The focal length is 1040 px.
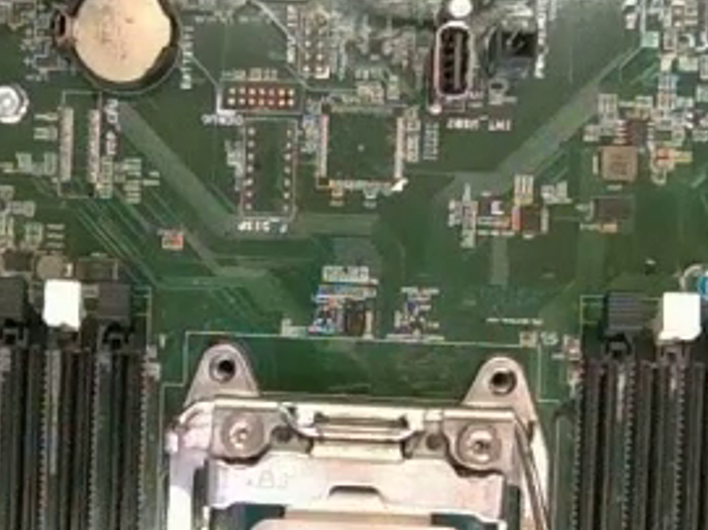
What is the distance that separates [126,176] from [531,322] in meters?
0.09

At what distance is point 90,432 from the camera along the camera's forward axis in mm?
205

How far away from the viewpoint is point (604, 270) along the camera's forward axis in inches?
8.31

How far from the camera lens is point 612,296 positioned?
0.669ft

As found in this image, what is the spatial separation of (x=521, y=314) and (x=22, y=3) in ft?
0.39

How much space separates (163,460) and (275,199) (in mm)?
57

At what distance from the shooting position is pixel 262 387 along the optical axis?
0.21 m

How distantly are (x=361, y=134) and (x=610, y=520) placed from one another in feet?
0.30

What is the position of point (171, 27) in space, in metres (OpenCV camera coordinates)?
(-0.036, -0.047, 0.204)

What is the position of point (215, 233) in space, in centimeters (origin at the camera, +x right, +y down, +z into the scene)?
(-2.8, -0.6, 20.9)

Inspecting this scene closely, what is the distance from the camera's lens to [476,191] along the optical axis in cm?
21.1

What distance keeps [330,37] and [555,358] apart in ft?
0.26

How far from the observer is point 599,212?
210mm

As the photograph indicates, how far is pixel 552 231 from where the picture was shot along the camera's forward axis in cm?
21.1

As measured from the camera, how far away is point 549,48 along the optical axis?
0.695 feet

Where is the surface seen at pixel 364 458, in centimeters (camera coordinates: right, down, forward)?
(0.2, 3.8, 20.2)

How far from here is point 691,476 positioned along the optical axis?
207 millimetres

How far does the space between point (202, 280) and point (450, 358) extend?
0.05 m
